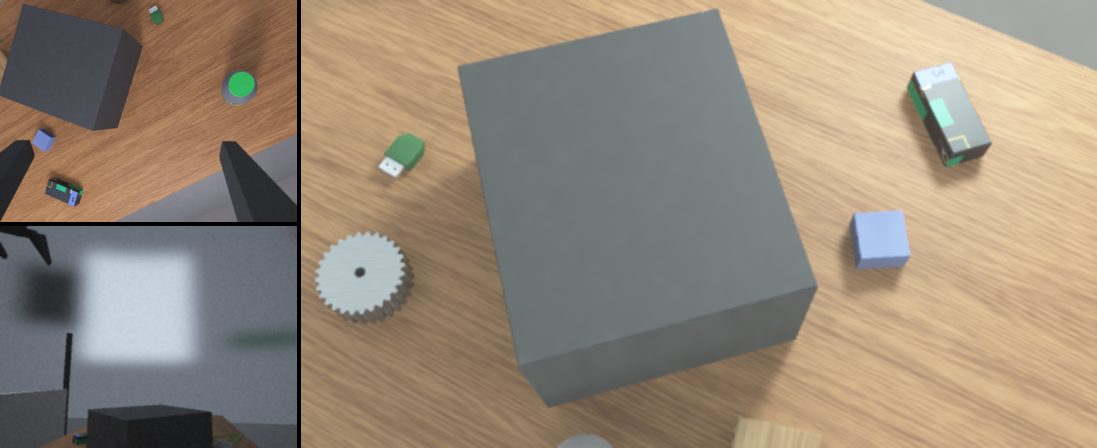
Operator: Estimate how far from the lens pixel [38, 57] is.
Robot: Its depth is about 0.393 meters.
Operator: which one is more distant pixel [288, 133] or the bottle near [238, 87]
Robot: Pixel [288, 133], I'd say.
Operator: Determine whether pixel [39, 165] or the box near [70, 68] is closer to the camera.
Robot: Closer: the box near [70, 68]
Operator: Compute the depth of the block near [44, 139] in camera coordinates.
Robot: Its depth is about 0.481 meters.
